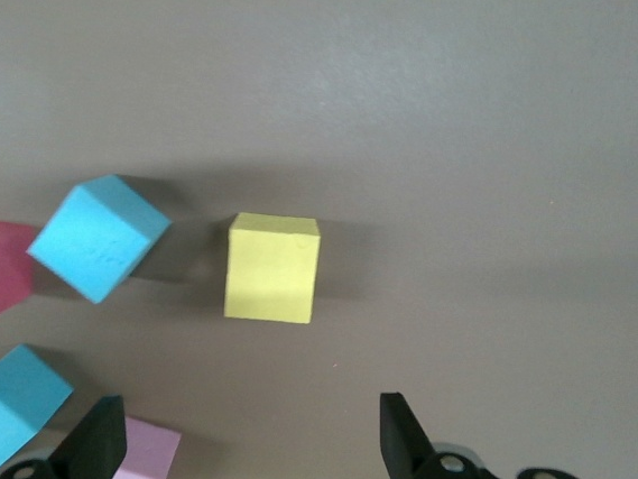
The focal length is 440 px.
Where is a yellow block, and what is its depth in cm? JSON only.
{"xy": [273, 248], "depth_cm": 28.9}
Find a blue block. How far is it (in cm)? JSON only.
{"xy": [6, 405], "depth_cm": 32.7}
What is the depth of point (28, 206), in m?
0.343
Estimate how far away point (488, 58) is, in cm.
30.8
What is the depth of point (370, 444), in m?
0.393
